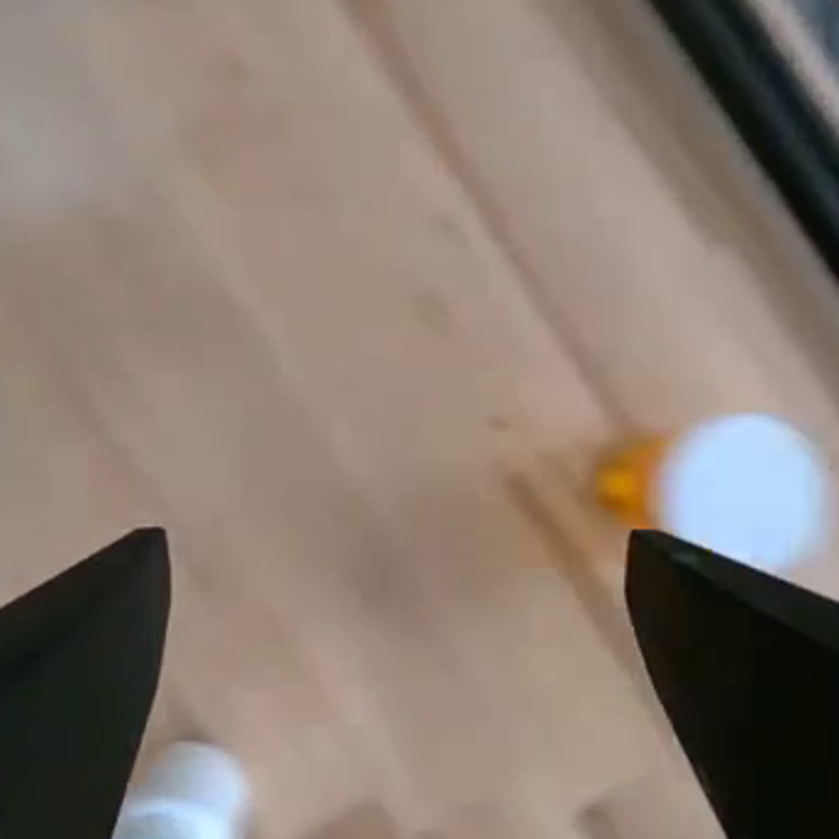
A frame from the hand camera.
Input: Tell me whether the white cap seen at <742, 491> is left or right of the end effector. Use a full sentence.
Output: To grasp the white cap seen at <742, 491>, the jaws have to slide right.
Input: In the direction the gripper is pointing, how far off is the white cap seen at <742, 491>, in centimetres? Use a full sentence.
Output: Measured along the approach axis, the fingertips are short of the white cap seen at <742, 491> by 9.7 centimetres.
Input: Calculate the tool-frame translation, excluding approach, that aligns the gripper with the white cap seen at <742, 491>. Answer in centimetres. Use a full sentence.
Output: Aligning the claw with the white cap seen at <742, 491> in the tool frame takes 9.8 centimetres right and 3.6 centimetres down.
